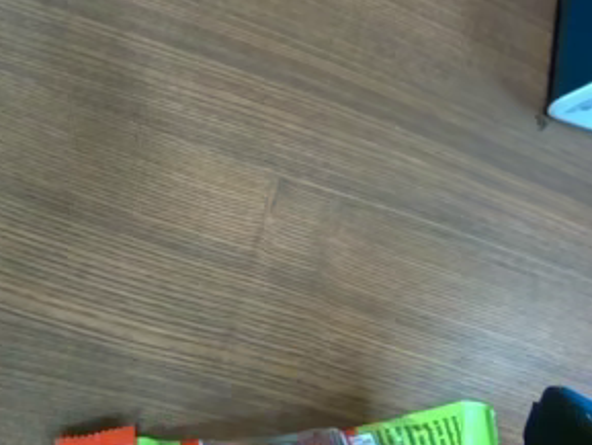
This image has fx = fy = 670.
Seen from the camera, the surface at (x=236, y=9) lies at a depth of 32.9 cm.
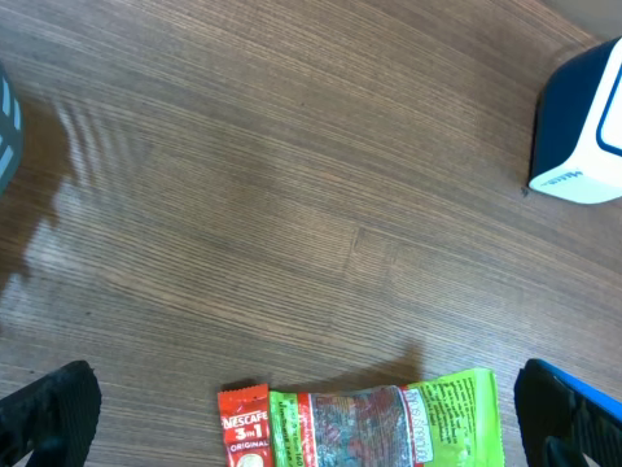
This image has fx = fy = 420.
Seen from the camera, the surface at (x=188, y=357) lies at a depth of 28.3 cm.
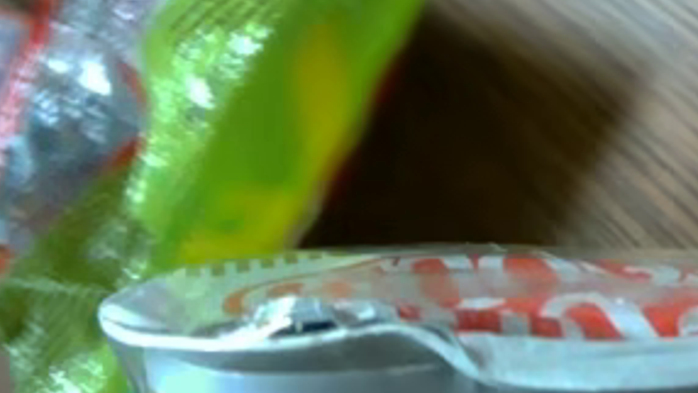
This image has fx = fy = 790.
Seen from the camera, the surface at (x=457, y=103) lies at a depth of 17.0 cm.
